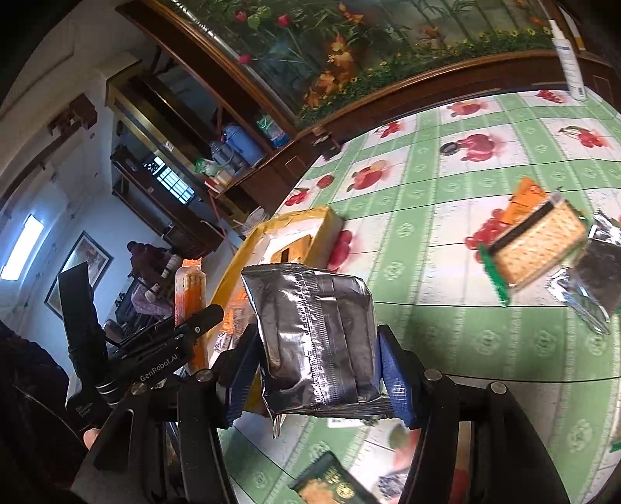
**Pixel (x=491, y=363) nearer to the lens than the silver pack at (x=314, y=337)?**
Nope.

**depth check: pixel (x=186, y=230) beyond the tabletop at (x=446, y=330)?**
Yep.

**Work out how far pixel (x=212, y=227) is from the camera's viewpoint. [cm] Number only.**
357.6

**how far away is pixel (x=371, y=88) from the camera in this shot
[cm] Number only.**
94.9

